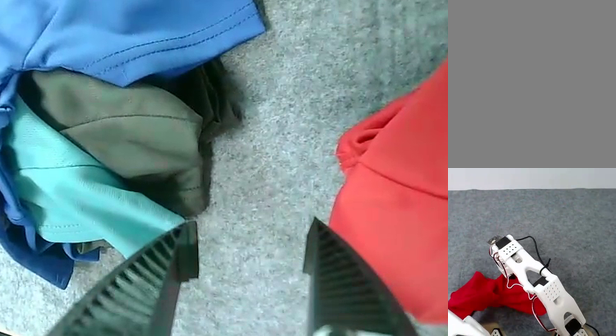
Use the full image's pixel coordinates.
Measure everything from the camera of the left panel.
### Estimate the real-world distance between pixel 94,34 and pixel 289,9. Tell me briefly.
Around 102 millimetres, point to point.

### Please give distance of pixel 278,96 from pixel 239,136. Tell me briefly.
~32 millimetres

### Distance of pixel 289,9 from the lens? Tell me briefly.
Its depth is about 200 millimetres.

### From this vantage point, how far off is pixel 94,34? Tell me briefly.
Its depth is about 182 millimetres.

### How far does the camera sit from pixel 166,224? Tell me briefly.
Estimated at 216 millimetres.

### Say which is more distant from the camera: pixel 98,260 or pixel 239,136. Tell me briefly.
Pixel 98,260 is the farther one.

